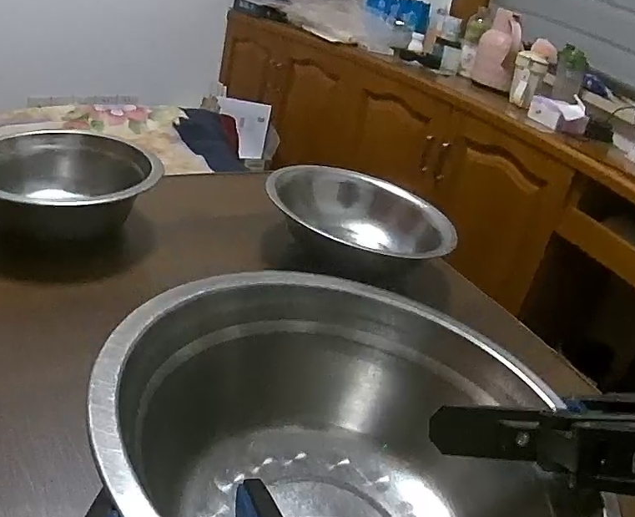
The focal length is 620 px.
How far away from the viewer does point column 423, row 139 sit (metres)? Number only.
1.63

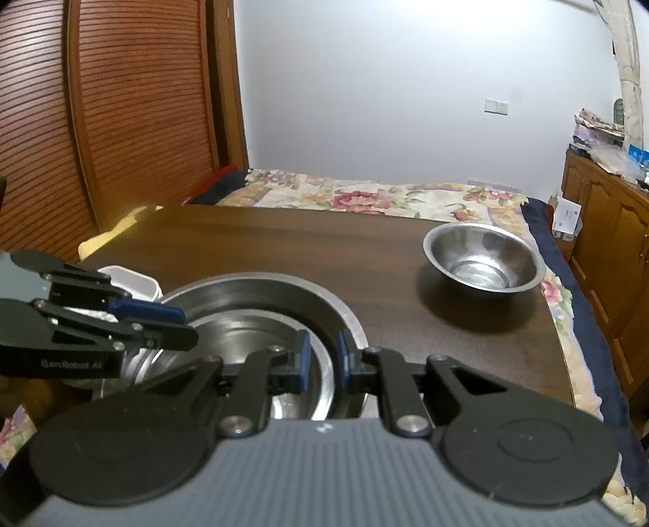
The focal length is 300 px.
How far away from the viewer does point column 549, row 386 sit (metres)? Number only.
0.17

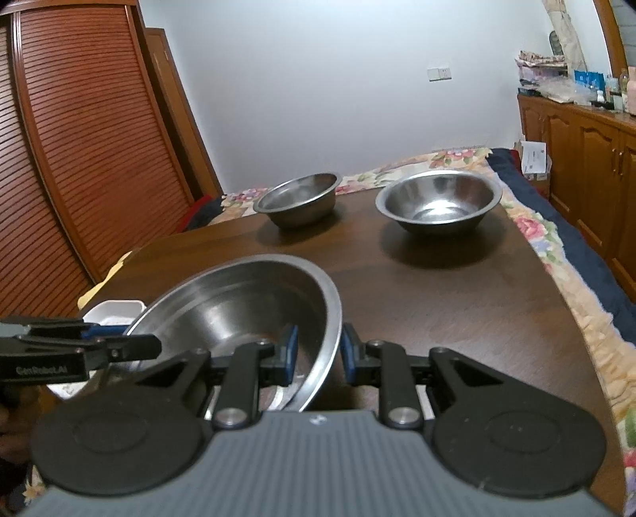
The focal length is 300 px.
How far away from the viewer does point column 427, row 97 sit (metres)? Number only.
1.77

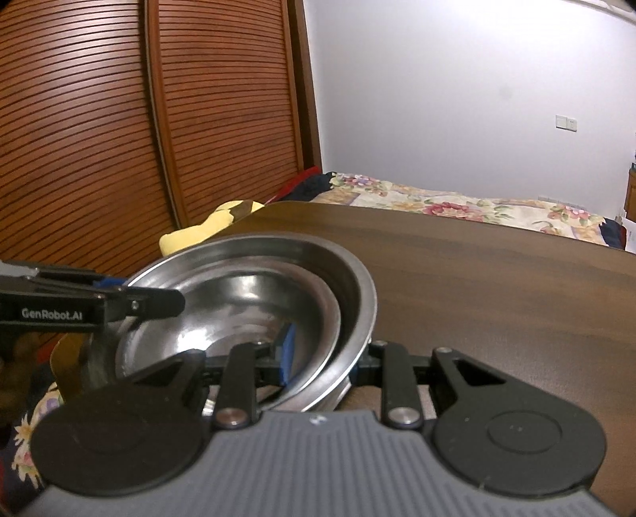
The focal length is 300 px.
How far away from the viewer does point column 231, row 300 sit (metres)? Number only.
0.19

